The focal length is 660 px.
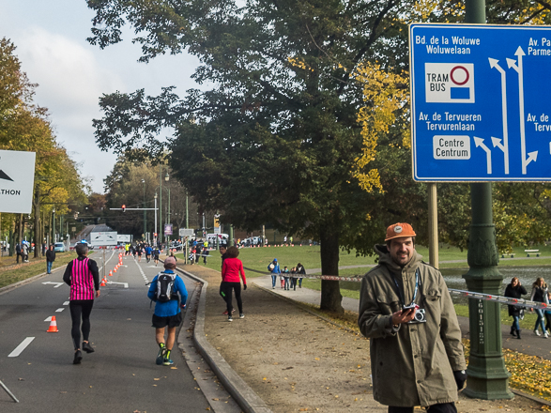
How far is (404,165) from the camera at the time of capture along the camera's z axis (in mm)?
16719

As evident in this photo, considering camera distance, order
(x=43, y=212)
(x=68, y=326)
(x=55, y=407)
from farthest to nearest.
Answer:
(x=43, y=212)
(x=68, y=326)
(x=55, y=407)

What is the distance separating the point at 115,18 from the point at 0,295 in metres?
10.9

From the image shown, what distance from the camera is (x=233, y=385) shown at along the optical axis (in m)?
8.48

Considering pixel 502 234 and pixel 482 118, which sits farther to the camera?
pixel 502 234

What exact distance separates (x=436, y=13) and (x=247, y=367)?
23.8ft

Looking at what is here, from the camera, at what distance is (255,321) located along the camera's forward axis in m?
16.1

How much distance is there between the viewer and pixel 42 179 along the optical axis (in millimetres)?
49062

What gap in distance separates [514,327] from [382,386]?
619 inches

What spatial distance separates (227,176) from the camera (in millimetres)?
18170

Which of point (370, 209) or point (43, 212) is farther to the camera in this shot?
point (43, 212)

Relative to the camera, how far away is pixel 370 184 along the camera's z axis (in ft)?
45.6

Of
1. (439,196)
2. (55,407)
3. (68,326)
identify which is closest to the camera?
(55,407)

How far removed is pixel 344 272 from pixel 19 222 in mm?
34770

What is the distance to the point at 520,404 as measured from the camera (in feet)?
24.6

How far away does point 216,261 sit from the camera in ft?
203

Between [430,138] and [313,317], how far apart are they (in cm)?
1013

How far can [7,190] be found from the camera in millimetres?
7287

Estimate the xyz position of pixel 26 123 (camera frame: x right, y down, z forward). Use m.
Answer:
(-12.52, -4.18, 32.92)

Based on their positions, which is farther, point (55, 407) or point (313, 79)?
point (313, 79)

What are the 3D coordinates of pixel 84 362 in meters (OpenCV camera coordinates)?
(-3.03, 2.48, 10.47)

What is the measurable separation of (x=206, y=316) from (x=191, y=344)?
4092 millimetres

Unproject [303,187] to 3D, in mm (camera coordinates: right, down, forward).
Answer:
(741, -512, 17464)
